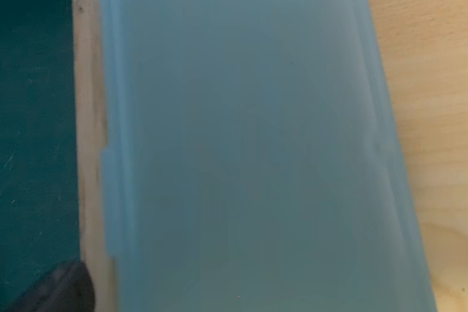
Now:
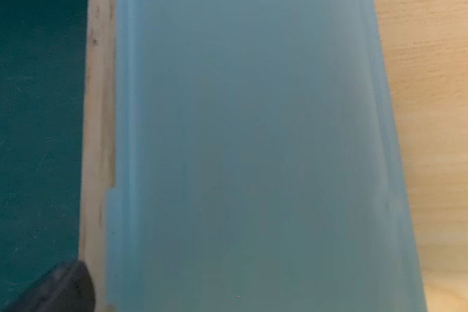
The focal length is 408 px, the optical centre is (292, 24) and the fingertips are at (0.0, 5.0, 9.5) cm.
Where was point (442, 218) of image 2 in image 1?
[438, 160]
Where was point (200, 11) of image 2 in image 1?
out of view
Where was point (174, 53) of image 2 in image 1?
[157, 13]
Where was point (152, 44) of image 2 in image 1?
[135, 5]
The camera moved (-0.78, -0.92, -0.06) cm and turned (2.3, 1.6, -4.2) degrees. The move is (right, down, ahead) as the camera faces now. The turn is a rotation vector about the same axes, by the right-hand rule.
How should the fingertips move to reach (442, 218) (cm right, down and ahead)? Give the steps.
Same point in image 1: (438, 160)
Lens distortion: small, but non-square pixels can throw off triangulation
Depth ≈ 12.9 cm
Right of the camera ≈ 4.8 cm
Down from the camera ≈ 5.7 cm
From the fingertips = (right, down, depth) − fingertips = (4.8, 5.7, 12.9) − (0.0, 5.0, 9.5) = (4.8, 0.7, 3.4) cm
Would the fingertips close on that exact spot? no
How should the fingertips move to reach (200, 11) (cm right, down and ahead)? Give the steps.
Same point in image 1: out of view, so can't triangulate
Depth ≈ 11.6 cm
Right of the camera = (x − centre x) × depth ÷ focal length = (200 − 292) × 11.6 ÷ 408 = -2.6 cm
Down from the camera = (y − centre y) × depth ÷ focal length = (11 − 24) × 11.6 ÷ 408 = -0.4 cm
From the fingertips = (right, down, depth) − fingertips = (-2.6, -0.4, 11.6) − (0.0, 5.0, 9.5) = (-2.6, -5.4, 2.1) cm
Would the fingertips close on that exact spot? no
